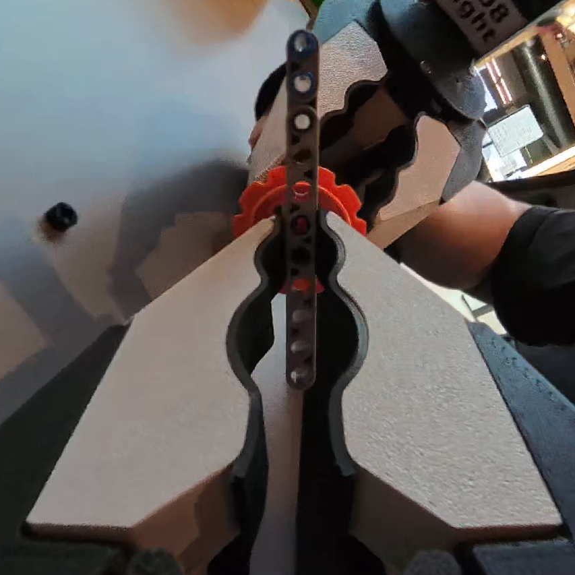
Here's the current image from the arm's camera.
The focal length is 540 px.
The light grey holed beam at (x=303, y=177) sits 13 centimeters from the camera.
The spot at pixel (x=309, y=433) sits 22 centimeters from the camera.
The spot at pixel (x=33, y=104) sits 17 centimeters from the camera.
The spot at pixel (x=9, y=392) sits 12 centimeters from the camera.
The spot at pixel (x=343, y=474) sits 7 centimeters from the camera.
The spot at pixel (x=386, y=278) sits 11 centimeters from the camera.
